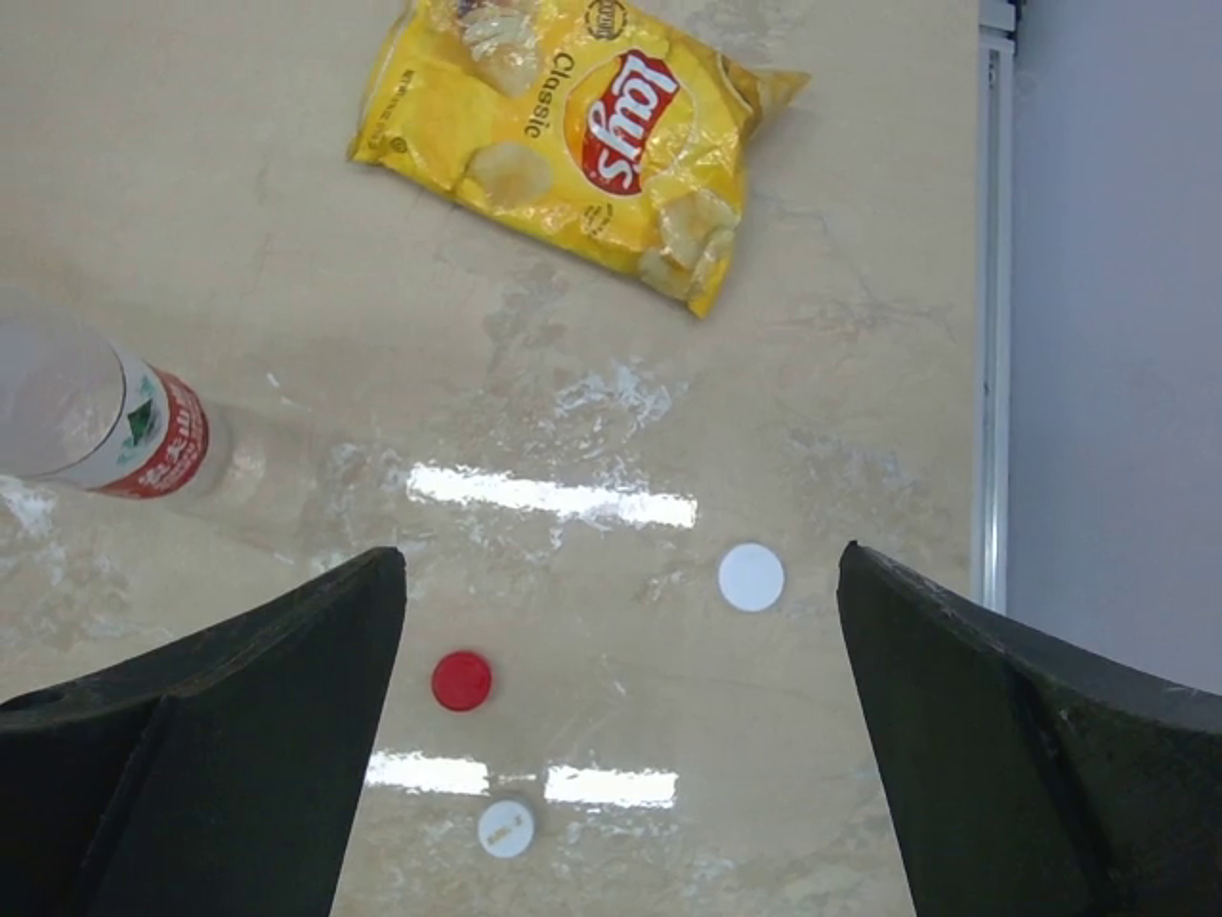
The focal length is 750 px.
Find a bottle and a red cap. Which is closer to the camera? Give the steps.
Bottle: pixel (100, 421), depth ≈ 27.4 cm
Red cap: pixel (464, 673), depth ≈ 40.0 cm
Depths: 27.4 < 40.0
Closer to the camera: bottle
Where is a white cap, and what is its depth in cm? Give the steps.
Pixel: (506, 822)
Edge pixels: (505, 799), (505, 856)
Apparent size = 856 − 799 = 57 px
Physical size ≈ 2.9 cm
Distance = focal length × physical size / apparent size = 750 × 2.9 / 57 = 38.2 cm
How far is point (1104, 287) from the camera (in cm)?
45.1
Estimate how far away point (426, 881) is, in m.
0.390
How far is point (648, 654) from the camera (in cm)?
42.3
